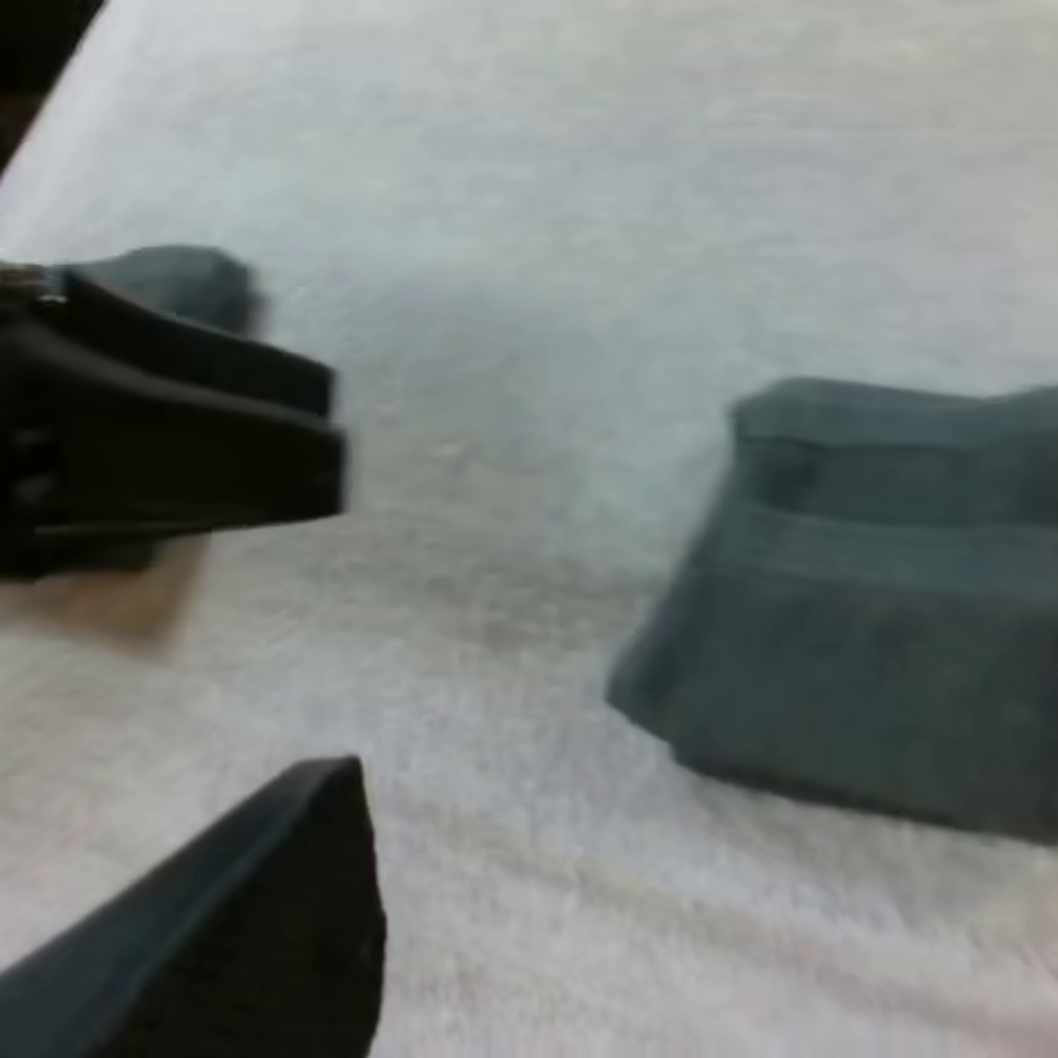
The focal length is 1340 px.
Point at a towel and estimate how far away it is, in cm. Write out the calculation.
Pixel: (904, 607)
Edges: (828, 802), (913, 390)
Apparent span = √((913 - 828)² + (802 - 390)²) = 421 px
Real span ≈ 14.9 cm
Depth = focal length · real span / apparent span = 1340 · 14.9 / 421 = 47.4 cm
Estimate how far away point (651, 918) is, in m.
0.436
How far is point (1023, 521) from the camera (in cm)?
44.2
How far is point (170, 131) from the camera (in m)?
0.684
